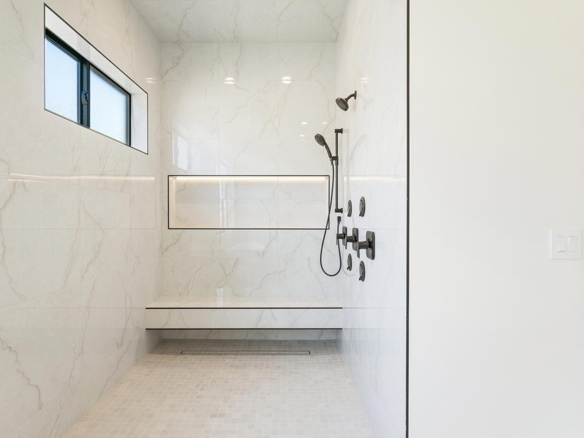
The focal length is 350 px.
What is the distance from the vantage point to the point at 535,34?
3.56 feet

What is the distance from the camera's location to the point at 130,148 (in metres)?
2.54

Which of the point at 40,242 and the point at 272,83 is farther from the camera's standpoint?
the point at 272,83

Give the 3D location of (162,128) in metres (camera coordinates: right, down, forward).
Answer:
(-1.18, -0.83, 3.17)

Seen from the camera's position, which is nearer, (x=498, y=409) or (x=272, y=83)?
(x=498, y=409)

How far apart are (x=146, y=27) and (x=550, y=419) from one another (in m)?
3.48

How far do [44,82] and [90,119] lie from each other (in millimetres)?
628

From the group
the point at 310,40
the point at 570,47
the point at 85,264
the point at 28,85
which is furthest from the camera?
the point at 310,40

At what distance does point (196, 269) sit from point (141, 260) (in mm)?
576

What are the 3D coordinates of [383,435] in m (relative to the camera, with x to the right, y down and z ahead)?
(0.42, 1.01, 1.62)

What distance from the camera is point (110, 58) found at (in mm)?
2307

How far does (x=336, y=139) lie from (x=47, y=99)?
1.86m

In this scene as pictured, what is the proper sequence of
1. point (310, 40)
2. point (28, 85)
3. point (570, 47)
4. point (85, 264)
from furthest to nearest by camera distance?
point (310, 40)
point (85, 264)
point (28, 85)
point (570, 47)

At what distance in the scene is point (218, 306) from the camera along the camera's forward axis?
290cm

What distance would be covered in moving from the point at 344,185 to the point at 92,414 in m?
2.23

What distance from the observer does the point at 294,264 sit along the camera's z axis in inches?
126

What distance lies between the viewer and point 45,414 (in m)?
1.66

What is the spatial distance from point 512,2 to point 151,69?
108 inches

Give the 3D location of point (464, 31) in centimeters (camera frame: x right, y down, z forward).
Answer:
(57, -61, 114)

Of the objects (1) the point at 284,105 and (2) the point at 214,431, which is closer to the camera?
(2) the point at 214,431

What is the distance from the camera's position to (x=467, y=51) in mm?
1142

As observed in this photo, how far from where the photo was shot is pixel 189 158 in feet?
10.4

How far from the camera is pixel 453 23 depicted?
1.16 meters
